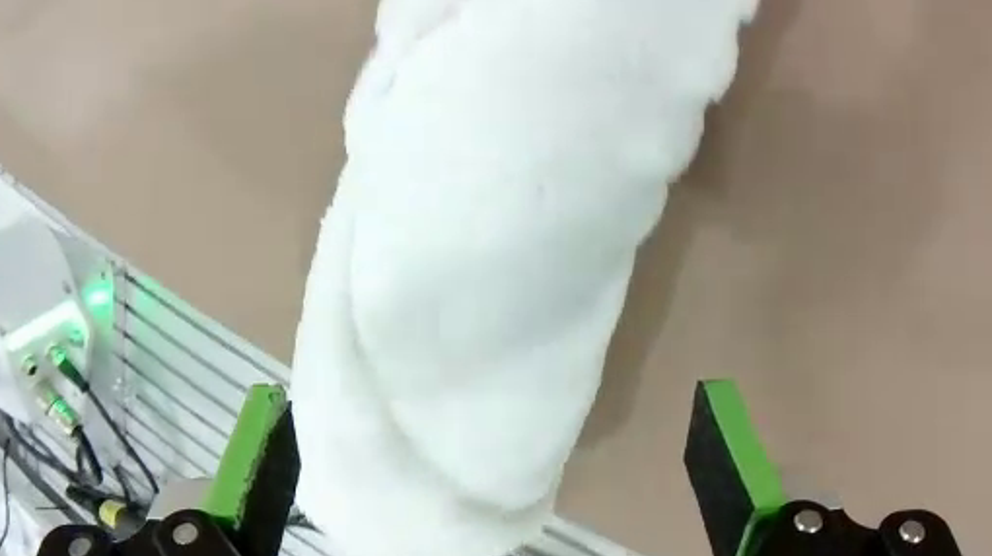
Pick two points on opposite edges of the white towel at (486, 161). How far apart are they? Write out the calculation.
Real size ~ 7.4 cm
Edge pixels: (343, 122), (662, 210)
Size in the image = sqrt((662 - 343)**2 + (210 - 122)**2) = 331 px
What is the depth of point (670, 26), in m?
0.131
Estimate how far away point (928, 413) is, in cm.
18.1
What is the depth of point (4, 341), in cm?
49.6
